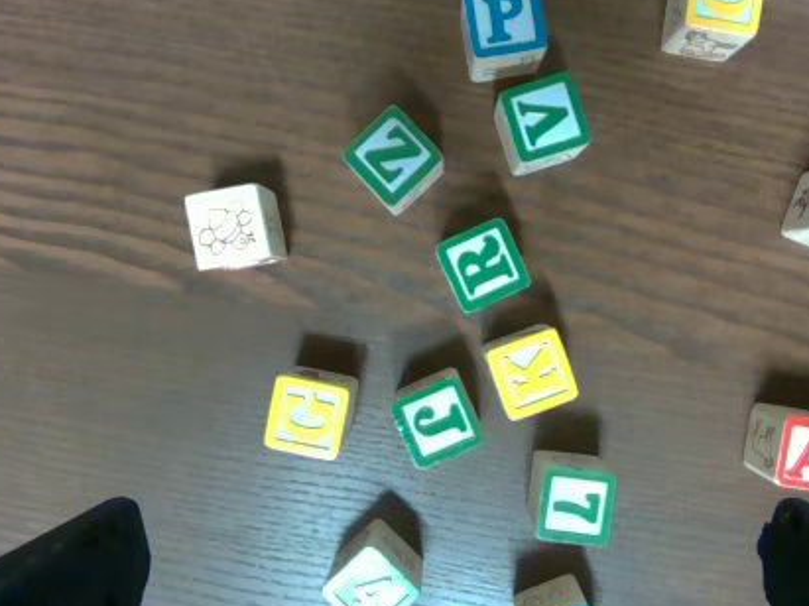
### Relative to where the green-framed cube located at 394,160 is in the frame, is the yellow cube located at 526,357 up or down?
down

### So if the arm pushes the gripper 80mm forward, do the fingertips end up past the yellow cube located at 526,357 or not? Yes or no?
no

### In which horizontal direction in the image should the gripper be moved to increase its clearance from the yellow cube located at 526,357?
left

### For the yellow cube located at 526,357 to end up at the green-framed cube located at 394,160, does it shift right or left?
left

